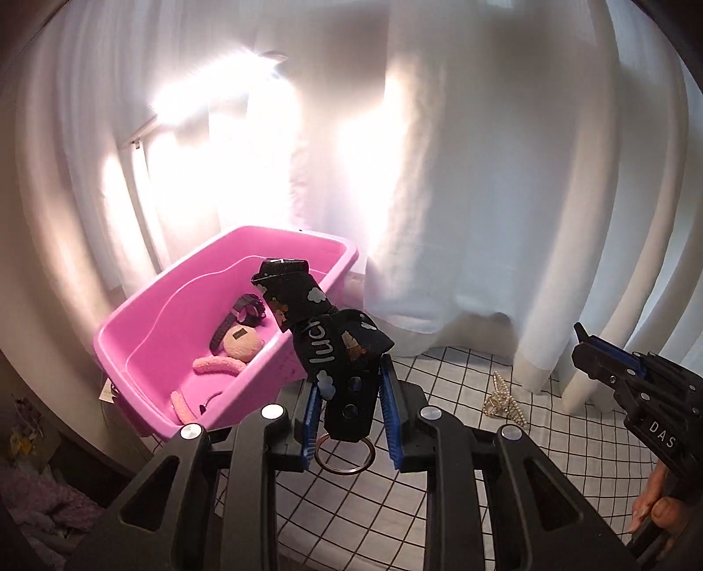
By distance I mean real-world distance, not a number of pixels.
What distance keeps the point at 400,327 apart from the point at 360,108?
335 millimetres

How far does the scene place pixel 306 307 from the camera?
0.370 feet

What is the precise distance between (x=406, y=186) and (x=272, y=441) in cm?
27.6

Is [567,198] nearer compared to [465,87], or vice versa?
[465,87]

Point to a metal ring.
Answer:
[345,457]

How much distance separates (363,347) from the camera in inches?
4.07

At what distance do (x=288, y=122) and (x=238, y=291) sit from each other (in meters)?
0.308

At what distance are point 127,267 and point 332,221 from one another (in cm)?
39.6

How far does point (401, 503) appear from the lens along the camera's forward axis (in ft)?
0.824

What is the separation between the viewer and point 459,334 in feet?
1.381

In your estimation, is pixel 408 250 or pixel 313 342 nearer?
pixel 313 342

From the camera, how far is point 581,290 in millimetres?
238

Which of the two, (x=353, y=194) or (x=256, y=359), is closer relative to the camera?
(x=256, y=359)

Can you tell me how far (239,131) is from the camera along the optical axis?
367mm

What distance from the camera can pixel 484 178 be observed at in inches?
10.66

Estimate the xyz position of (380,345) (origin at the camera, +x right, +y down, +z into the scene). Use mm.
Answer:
(11, 21, 107)

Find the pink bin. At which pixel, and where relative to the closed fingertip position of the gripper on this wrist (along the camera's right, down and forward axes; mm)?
(145, 347), offset (-302, 44, 174)

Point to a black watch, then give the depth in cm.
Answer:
(246, 312), 45.3 cm

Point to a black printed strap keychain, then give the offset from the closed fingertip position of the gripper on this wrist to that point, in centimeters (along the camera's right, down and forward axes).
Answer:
(334,347), offset (-0.6, -1.4, -2.8)

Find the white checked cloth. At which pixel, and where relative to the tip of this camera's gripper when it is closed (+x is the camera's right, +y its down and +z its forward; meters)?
(399, 512), offset (0.058, 0.229, 0.111)

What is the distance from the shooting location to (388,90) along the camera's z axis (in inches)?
9.48

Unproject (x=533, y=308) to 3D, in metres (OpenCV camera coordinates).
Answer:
(0.279, 0.023, 0.346)
